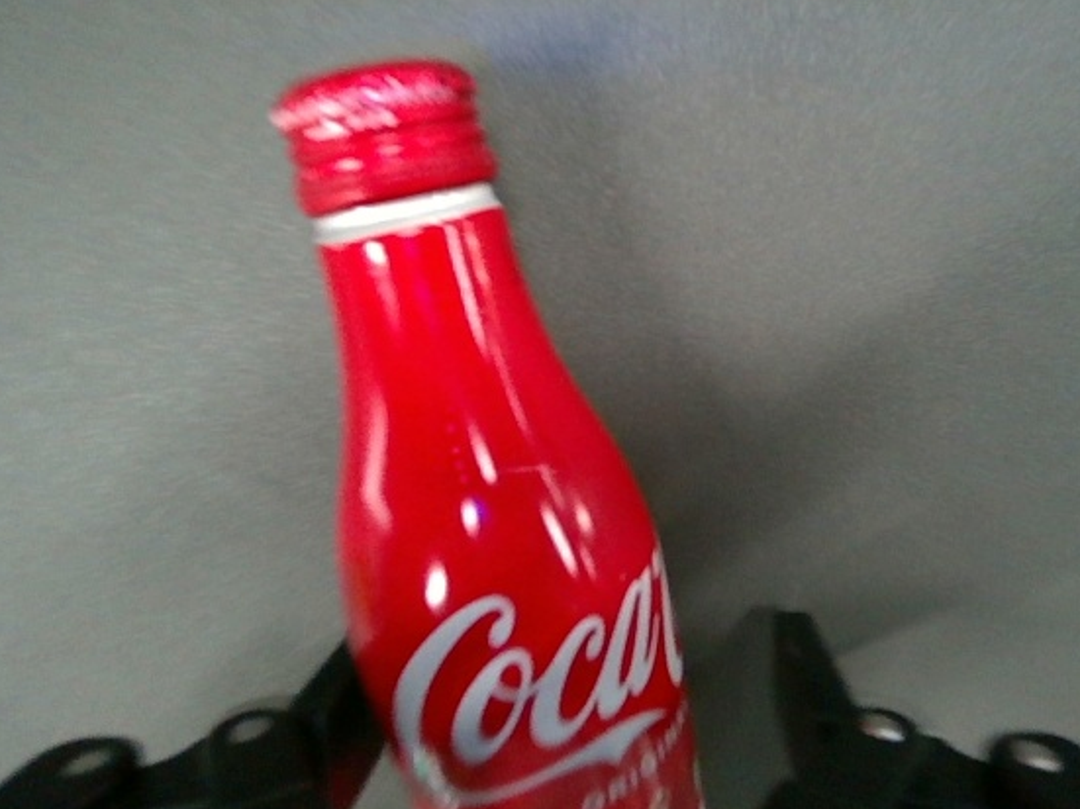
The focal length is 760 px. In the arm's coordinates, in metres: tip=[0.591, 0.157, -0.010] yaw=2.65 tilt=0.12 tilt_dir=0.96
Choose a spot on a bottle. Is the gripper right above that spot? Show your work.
Bottle: pixel (490, 516)
Going straight down, the gripper lands at: (579, 636)
Gap right in the picture ≈ -0.006 m
Gap up in the picture ≈ 0.048 m
Picture right, in the arm's axes = (cos(yaw), sin(yaw)) = (cos(2.65), sin(2.65)) = (-0.882, 0.472)
Picture up, in the arm's axes = (-sin(yaw), cos(yaw)) = (-0.472, -0.882)
Move = gap right * picture right + gap up * picture up = -0.006 * (-0.882, 0.472) + 0.048 * (-0.472, -0.882) = (-0.017, -0.045) m
Target = tip + move = (0.591, 0.157) + (-0.017, -0.045) = (0.574, 0.112) m
Distance to move = sqrt((-0.017)^2 + (-0.045)^2) = 0.048 m
Lined up (within 0.02 m)? 0.048 >= 0.02, so no
